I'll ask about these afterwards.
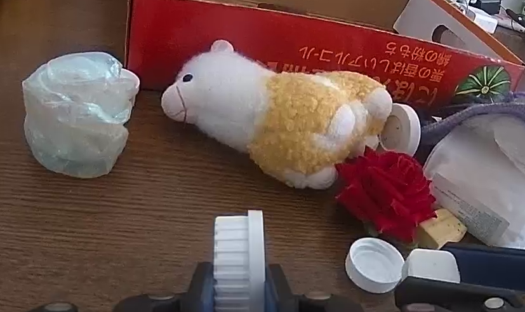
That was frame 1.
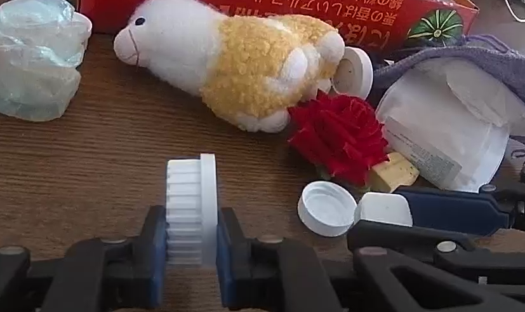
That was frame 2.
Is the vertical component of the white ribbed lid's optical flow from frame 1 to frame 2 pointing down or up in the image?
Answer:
Up.
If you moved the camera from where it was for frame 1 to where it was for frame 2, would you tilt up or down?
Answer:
Down.
